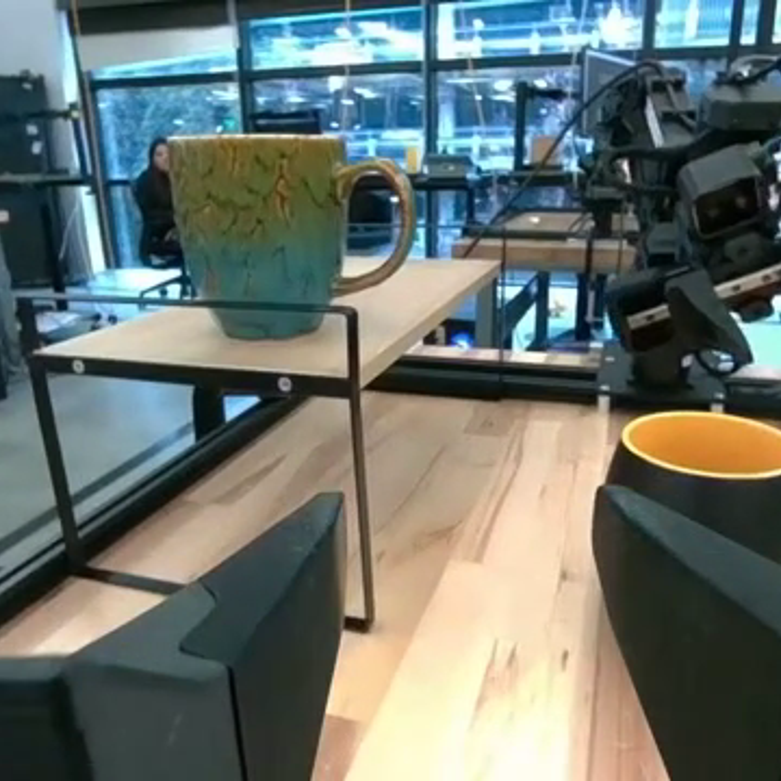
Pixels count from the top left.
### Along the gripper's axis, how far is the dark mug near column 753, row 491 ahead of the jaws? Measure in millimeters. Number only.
187

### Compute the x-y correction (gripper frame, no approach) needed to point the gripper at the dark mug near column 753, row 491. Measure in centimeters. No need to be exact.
right by 15 and down by 9

